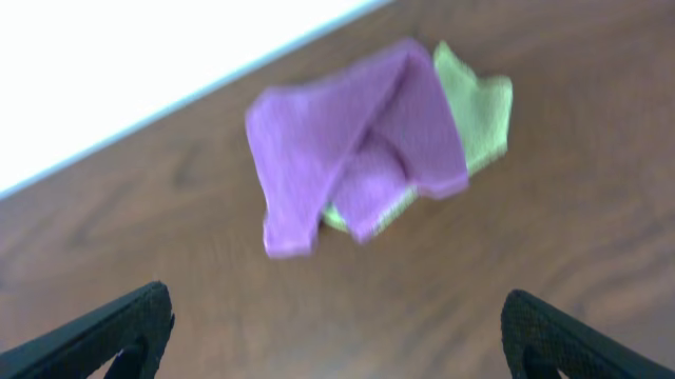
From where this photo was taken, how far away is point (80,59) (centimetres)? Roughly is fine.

32 cm.

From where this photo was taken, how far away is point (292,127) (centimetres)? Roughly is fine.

29 cm.

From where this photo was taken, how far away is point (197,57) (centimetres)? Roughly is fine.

36 cm.

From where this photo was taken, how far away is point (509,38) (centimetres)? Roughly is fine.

32 cm.

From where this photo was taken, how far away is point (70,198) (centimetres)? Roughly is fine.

39 cm.

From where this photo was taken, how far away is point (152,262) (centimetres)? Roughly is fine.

34 cm.

